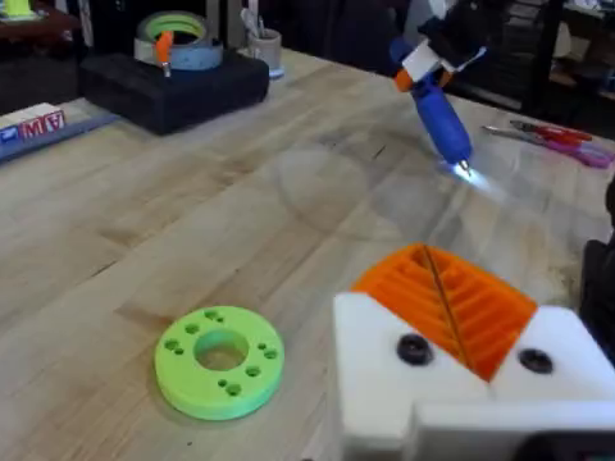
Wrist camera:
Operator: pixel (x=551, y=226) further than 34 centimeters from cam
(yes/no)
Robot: yes
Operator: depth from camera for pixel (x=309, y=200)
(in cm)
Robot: Roughly 53.8 centimeters.
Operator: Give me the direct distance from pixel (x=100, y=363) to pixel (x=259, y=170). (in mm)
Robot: About 313 millimeters apart.
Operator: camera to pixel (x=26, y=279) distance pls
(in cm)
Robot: Close to 38.6 centimeters.
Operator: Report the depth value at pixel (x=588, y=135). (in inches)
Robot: Approximately 31.7 inches.
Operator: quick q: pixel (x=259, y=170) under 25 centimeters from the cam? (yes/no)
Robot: no
